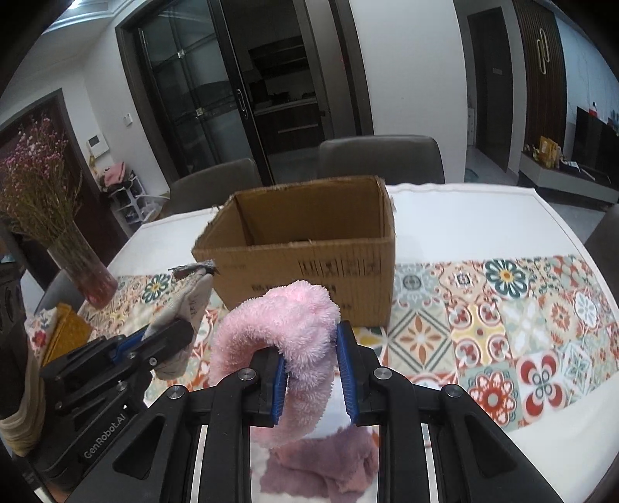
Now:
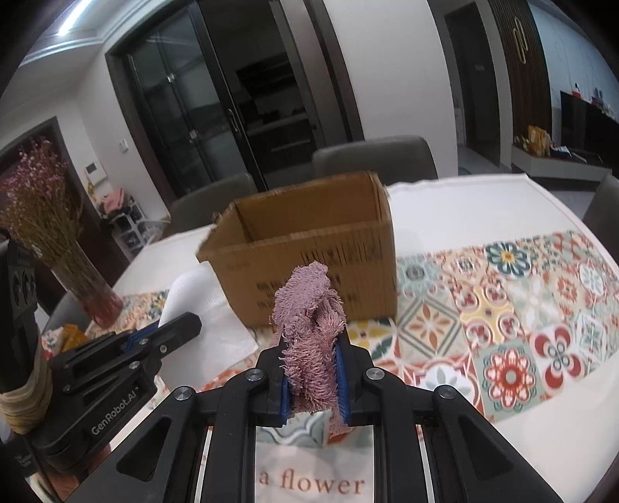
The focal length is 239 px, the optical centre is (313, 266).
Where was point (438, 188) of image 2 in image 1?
[445, 192]
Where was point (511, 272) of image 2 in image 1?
[507, 292]
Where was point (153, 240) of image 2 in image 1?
[151, 216]
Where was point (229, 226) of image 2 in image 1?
[227, 220]
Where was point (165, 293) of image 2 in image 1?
[159, 278]
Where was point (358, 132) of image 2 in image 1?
[368, 124]
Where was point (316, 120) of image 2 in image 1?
[325, 106]
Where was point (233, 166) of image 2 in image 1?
[237, 146]
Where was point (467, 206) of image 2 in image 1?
[472, 216]
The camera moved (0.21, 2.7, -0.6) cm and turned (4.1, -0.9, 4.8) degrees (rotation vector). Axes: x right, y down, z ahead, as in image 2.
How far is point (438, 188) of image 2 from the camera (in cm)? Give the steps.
Match in image 1: (445, 192)
Lens distortion: too large to triangulate
Estimated depth ≈ 53.9 cm
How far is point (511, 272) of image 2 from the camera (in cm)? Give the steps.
Match in image 1: (507, 292)
Lens distortion: too large to triangulate
Estimated depth ≈ 29.0 cm
